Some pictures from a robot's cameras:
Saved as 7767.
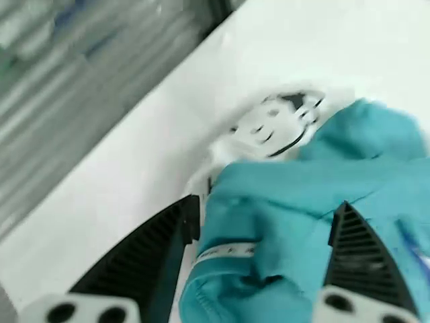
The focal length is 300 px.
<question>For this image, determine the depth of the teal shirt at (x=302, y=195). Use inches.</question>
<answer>Somewhere near 7.8 in.</answer>
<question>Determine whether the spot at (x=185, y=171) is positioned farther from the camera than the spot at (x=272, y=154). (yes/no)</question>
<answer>yes</answer>
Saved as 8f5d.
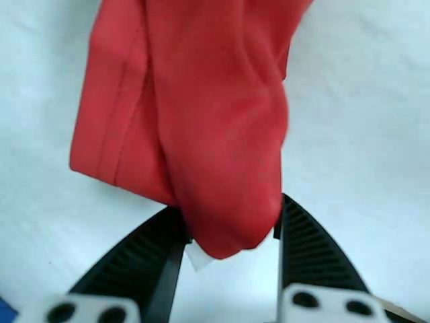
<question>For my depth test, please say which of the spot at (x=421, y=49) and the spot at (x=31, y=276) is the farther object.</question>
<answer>the spot at (x=31, y=276)</answer>
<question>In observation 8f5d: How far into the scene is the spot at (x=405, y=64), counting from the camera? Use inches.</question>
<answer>It's roughly 5.4 in from the lens.</answer>
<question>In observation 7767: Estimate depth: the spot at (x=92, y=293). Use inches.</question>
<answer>That's 3.1 in.</answer>
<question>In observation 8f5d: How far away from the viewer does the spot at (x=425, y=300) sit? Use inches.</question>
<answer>Close to 7.6 in.</answer>
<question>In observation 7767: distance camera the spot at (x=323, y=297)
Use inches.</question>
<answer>About 3.0 in from the camera.</answer>
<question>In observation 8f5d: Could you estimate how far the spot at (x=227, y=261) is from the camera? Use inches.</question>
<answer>About 7.2 in from the camera.</answer>
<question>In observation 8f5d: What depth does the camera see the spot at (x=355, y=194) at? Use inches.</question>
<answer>Depth: 6.4 in.</answer>
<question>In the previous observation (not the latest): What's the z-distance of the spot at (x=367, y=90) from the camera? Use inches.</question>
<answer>The spot at (x=367, y=90) sits about 13.4 in away.</answer>
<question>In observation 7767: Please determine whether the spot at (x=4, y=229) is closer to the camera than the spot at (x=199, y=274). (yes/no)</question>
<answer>no</answer>
